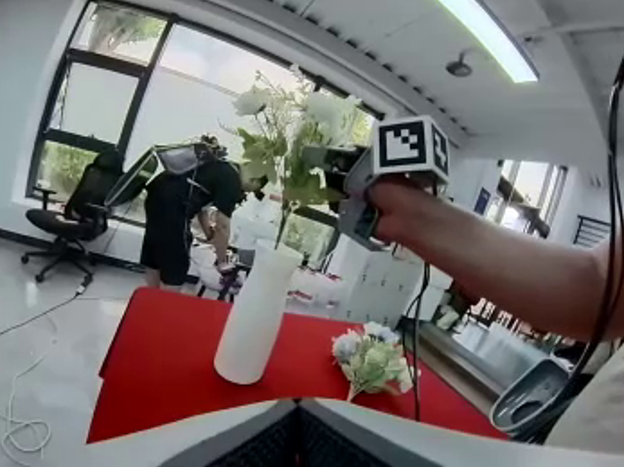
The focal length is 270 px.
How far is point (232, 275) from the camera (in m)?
1.754
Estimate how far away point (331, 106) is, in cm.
34.0
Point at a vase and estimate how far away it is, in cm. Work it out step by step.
Pixel: (259, 315)
Opposite edges: (232, 304), (281, 321)
Size in the image = √((281 - 232)² + (321 - 304)²) = 52 px
Actual size ≈ 8.3 cm
Distance = focal length · actual size / size in the image = 270 · 8.3 / 52 = 43.1 cm
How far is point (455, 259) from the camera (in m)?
0.277
